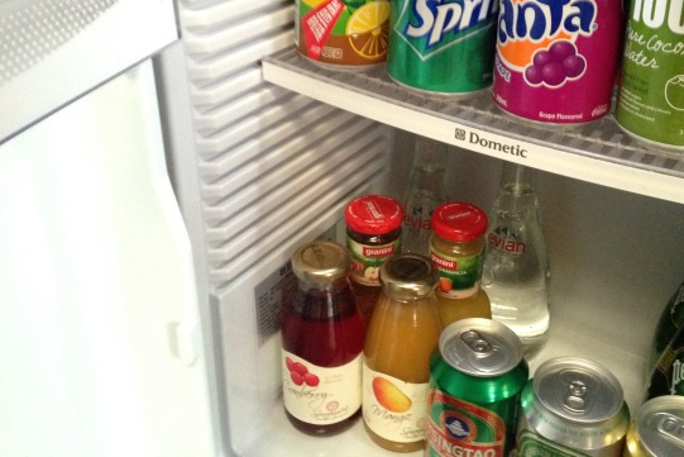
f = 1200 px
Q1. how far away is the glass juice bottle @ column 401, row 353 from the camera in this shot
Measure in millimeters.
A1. 763 millimeters.

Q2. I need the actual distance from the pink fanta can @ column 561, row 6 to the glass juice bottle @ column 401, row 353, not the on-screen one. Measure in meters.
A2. 0.265 meters.

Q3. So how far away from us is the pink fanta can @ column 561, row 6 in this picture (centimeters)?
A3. 61.5 centimeters.

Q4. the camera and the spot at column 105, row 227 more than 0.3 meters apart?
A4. Yes.

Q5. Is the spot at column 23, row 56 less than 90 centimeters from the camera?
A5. Yes.

